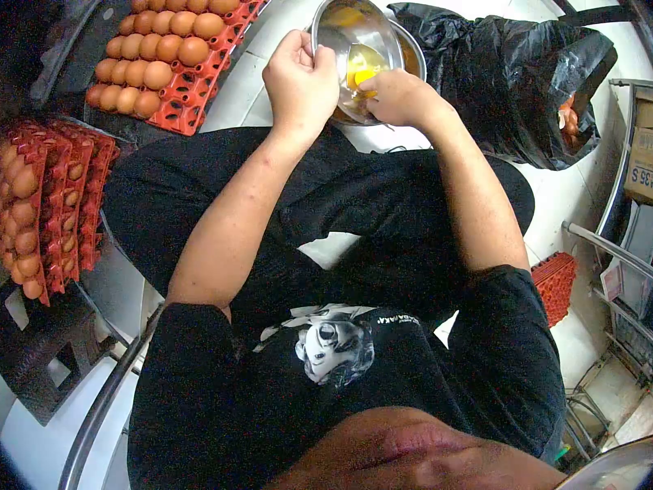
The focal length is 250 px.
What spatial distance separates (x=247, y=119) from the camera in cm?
49.1

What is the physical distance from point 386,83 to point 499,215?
234 millimetres

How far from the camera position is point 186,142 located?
30.4 cm

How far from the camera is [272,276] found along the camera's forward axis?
1.619 ft

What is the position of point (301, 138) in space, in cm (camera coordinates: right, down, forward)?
(-2.7, -11.2, 24.9)

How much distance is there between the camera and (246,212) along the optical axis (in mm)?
267

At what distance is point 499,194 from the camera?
0.910ft

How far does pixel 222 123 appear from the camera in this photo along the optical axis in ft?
1.54

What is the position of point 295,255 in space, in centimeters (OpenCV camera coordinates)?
(-6.5, 2.2, 51.9)

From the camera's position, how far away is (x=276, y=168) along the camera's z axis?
0.845 ft

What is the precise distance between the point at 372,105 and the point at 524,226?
33.4cm

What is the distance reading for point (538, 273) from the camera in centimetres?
61.4

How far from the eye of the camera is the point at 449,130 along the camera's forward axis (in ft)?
0.86

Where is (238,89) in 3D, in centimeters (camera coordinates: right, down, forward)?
(-19.4, -33.6, 44.7)
